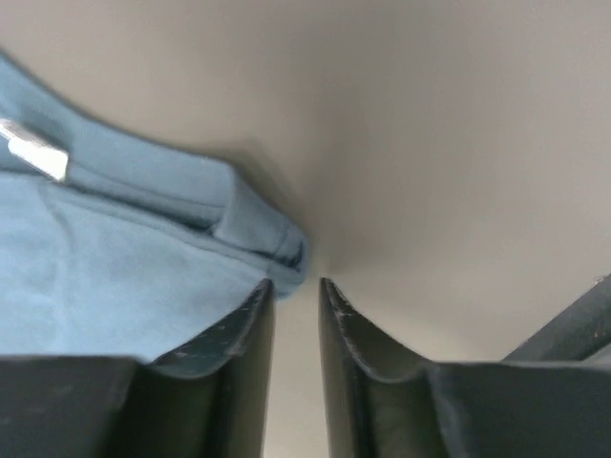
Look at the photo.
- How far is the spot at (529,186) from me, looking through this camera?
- That's 12.2 centimetres.
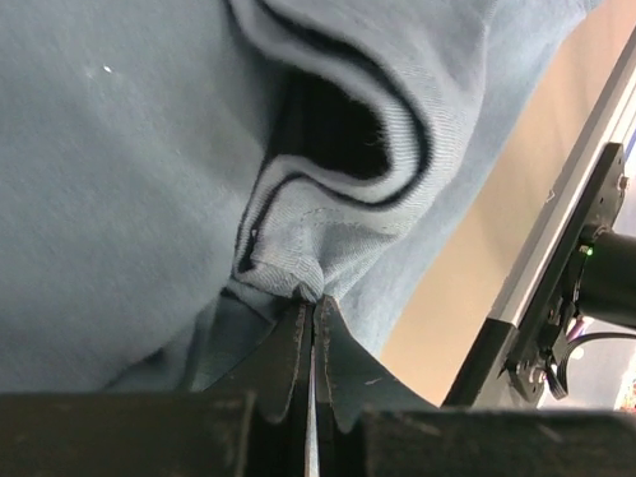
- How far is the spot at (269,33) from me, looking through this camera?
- That's 10.8 centimetres.
